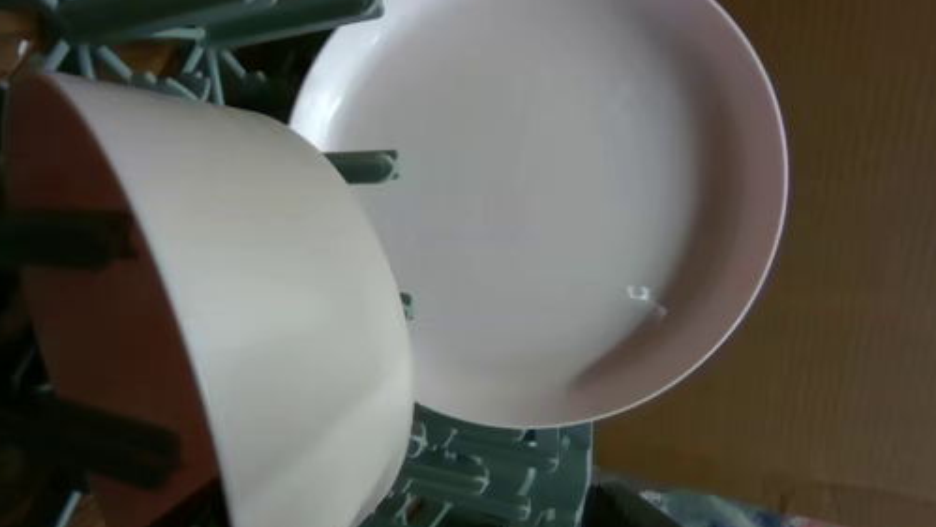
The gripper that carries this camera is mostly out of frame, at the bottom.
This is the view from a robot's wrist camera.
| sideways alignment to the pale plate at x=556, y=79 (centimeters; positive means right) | 5.1 |
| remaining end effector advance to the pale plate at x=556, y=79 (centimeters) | 16.6 |
